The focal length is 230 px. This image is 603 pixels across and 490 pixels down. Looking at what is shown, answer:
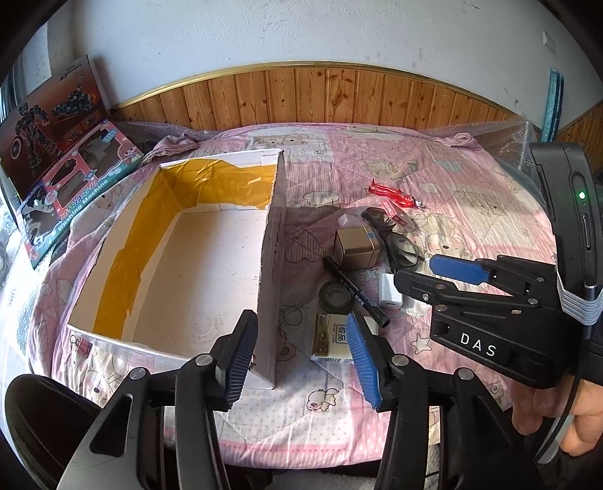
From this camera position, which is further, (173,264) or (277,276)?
(173,264)

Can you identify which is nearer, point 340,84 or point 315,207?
point 315,207

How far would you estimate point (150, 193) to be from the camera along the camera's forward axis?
1.047 feet

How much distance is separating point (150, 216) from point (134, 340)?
0.665ft

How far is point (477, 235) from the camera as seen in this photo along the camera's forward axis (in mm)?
371

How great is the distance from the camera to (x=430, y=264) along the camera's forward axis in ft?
0.63

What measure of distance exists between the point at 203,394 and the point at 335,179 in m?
0.48

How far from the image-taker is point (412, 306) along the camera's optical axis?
11.40 inches

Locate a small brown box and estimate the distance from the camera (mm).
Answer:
[356,247], 301 mm

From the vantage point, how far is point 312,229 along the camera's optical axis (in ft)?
1.26

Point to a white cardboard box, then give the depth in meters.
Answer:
(196, 260), 0.349 meters

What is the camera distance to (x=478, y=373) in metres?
0.21

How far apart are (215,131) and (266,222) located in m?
0.66

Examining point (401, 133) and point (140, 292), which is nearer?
point (140, 292)

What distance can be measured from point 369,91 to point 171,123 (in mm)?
674

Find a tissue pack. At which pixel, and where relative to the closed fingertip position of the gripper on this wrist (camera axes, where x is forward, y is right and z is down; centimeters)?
(332, 339), offset (11.1, 3.4, 5.8)

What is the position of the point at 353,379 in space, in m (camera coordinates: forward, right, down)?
(0.232, 0.059, 0.142)

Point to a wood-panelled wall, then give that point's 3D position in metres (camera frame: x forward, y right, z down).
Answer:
(320,98), at (0.603, 0.061, -0.491)

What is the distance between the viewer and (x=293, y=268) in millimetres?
336

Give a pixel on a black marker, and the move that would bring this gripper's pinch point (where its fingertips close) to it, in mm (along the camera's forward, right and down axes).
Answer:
[354, 290], offset (149, 66, 9)

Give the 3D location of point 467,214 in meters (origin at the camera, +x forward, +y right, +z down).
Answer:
(0.411, 0.368, -0.091)

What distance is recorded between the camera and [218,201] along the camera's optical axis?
40.5 centimetres
